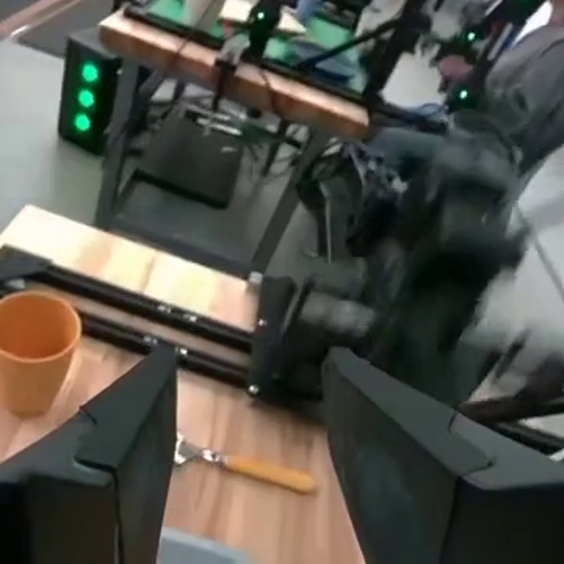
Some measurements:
Would pushing the cup to the right, as seen from the camera, move it toward the handle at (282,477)?
yes

Which way would you flick the cup, right or left from the camera's view, to widen its gap to the handle?
left

If y grows downward from the top of the photo, does the handle have a bigger y than the cup?
yes

